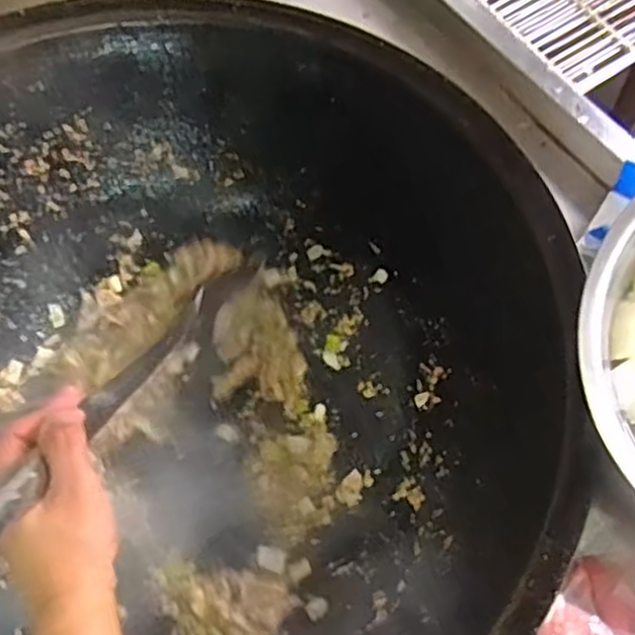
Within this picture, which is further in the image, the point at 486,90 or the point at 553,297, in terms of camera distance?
the point at 486,90

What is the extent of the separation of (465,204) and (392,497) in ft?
1.079

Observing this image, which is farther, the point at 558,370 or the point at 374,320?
the point at 374,320

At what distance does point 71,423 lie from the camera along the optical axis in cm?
48.8

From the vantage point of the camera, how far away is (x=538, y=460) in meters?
0.636

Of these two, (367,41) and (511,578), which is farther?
(367,41)

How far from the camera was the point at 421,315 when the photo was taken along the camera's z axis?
846 mm

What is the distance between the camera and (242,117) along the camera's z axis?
2.962ft

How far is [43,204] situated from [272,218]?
27.1 centimetres

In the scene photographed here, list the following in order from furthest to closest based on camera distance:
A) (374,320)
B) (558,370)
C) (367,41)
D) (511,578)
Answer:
(374,320)
(367,41)
(558,370)
(511,578)

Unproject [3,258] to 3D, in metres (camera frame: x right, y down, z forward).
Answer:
(-0.368, -0.068, 0.923)

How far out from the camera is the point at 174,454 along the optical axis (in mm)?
896

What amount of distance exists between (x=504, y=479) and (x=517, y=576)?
122mm

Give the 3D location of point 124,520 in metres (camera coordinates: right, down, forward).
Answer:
(-0.219, 0.233, 0.860)

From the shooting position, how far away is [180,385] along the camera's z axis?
3.062 ft

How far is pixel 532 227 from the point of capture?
0.708 meters

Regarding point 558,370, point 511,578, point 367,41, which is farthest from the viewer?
point 367,41

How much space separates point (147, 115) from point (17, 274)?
24.7 cm

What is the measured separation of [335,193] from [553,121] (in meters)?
0.268

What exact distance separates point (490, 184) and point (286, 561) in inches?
18.21

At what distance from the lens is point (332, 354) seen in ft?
2.982

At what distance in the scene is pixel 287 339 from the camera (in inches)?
36.73

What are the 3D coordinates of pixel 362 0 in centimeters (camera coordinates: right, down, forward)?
(6.0, -40.6, 96.3)
